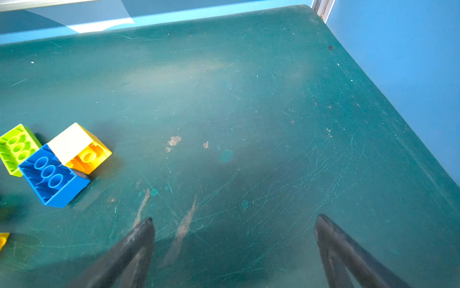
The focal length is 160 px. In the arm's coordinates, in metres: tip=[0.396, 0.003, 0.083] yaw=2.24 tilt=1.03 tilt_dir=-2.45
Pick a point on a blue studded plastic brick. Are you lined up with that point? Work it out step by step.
Blue studded plastic brick: at (56, 182)
Going straight down, the gripper lands at: (232, 232)
Error right in the image: about -0.182 m
Error up in the image: about 0.042 m
Image right, in the arm's axes = (cos(yaw), sin(yaw)) = (cos(2.24), sin(2.24)) = (-0.620, 0.784)
Image up, in the arm's axes = (-sin(yaw), cos(yaw)) = (-0.784, -0.620)
Move = error right * image right + error up * image up = -0.182 * (-0.620, 0.784) + 0.042 * (-0.784, -0.620) = (0.080, -0.169) m
Goal = tip + move = (0.396, 0.003) + (0.080, -0.169) = (0.476, -0.166) m
Length of the move = sqrt(0.080^2 + (-0.169)^2) = 0.187 m
Lined up (within 0.02 m)? 0.187 >= 0.02, so no
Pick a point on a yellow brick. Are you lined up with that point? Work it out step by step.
Yellow brick: at (80, 151)
Going straight down, the gripper lands at: (232, 232)
Error right in the image: about -0.157 m
Error up in the image: about 0.068 m
Image right, in the arm's axes = (cos(yaw), sin(yaw)) = (cos(2.24), sin(2.24)) = (-0.620, 0.784)
Image up, in the arm's axes = (-sin(yaw), cos(yaw)) = (-0.784, -0.620)
Move = error right * image right + error up * image up = -0.157 * (-0.620, 0.784) + 0.068 * (-0.784, -0.620) = (0.044, -0.165) m
Goal = tip + move = (0.396, 0.003) + (0.044, -0.165) = (0.440, -0.162) m
Length of the move = sqrt(0.044^2 + (-0.165)^2) = 0.171 m
Lined up (within 0.02 m)? 0.171 >= 0.02, so no
